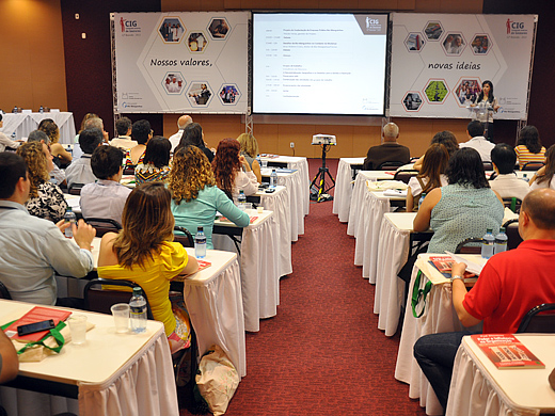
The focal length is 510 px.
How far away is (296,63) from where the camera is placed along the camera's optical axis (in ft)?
35.9

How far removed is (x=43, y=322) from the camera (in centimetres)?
204

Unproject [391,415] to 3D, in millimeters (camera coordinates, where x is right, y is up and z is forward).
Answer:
(633, -1156, 2824)

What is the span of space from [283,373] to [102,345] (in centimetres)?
157

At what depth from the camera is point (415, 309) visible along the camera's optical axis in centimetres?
288

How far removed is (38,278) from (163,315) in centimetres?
63

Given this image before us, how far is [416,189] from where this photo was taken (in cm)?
420

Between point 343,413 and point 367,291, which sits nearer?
point 343,413

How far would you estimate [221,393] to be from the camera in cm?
281

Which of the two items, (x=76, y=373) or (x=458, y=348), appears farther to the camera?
(x=458, y=348)

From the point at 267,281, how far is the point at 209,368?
47.3 inches

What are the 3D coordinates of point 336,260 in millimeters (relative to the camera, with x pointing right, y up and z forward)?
(642, -573, 5494)

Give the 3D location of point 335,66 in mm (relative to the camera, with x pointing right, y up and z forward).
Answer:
(1244, 3024, 10839)

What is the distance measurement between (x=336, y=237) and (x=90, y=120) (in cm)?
385

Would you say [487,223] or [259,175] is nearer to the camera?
[487,223]

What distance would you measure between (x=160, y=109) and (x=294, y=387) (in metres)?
9.35

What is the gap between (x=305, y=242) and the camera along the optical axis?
241 inches

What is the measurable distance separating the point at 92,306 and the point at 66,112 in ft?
34.0

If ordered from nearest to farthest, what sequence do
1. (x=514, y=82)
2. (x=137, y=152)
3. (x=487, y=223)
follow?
(x=487, y=223), (x=137, y=152), (x=514, y=82)

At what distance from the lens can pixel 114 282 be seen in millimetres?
2338

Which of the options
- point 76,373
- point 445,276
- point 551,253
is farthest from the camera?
point 445,276

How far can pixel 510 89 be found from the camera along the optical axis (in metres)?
10.5

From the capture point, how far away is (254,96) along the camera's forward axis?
11163 millimetres
